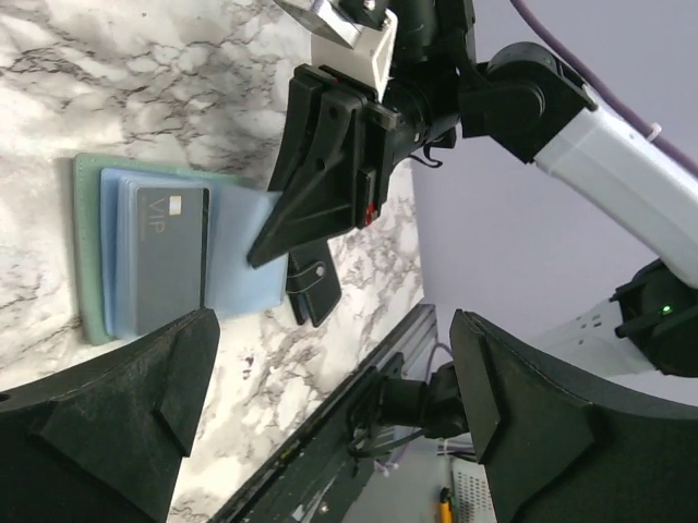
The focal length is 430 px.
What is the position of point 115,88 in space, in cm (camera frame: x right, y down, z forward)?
(-14.1, -10.6, 25.2)

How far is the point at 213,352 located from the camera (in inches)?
5.65

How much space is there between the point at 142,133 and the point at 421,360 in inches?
24.98

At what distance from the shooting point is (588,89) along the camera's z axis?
30.5 centimetres

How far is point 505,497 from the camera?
0.099 metres

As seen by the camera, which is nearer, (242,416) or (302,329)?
(242,416)

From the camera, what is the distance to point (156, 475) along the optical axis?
10.2cm

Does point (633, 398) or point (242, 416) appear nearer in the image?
point (633, 398)

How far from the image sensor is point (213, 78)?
326mm

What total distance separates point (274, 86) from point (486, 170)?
473mm

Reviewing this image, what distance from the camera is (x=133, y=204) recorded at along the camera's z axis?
23.4cm

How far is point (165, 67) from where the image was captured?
28.6cm

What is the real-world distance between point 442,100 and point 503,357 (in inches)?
10.54

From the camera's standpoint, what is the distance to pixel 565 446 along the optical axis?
0.071 meters

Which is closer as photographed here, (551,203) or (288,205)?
(288,205)

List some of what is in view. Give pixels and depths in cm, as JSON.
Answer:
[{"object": "blue card", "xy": [244, 262], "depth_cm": 28.9}, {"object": "grey card", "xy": [169, 262], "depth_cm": 26.1}]

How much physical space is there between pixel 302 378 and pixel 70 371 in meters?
0.351

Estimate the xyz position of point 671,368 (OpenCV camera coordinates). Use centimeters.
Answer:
(27.1, 8.7, 35.9)
